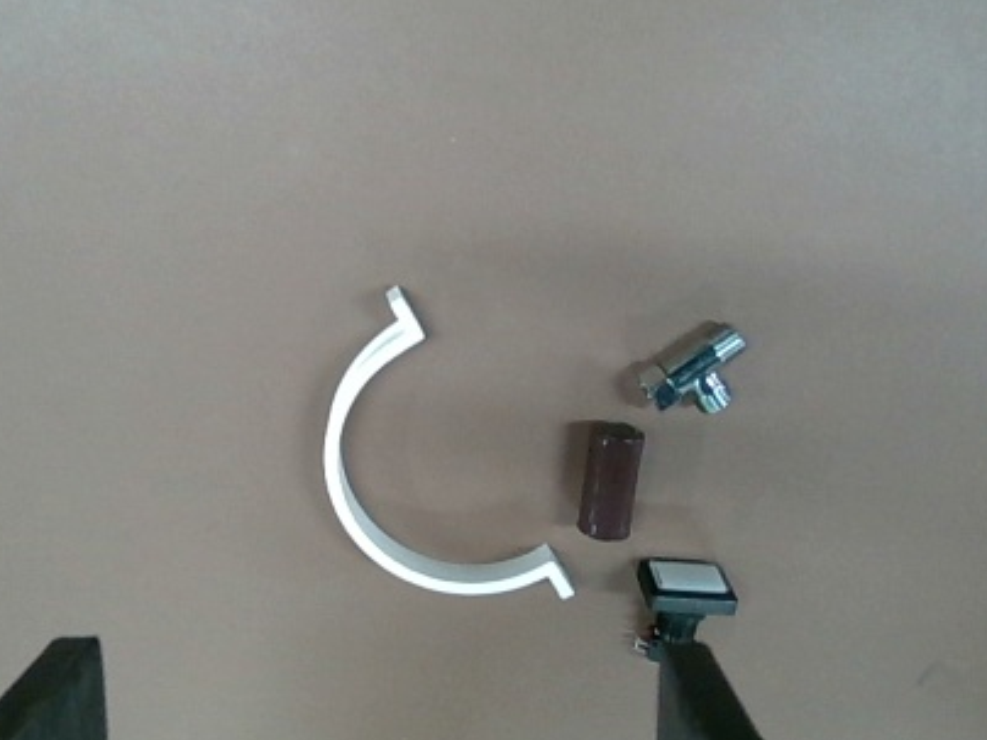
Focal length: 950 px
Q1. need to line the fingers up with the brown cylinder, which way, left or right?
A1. right

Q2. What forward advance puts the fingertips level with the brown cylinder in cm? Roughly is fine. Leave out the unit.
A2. 35

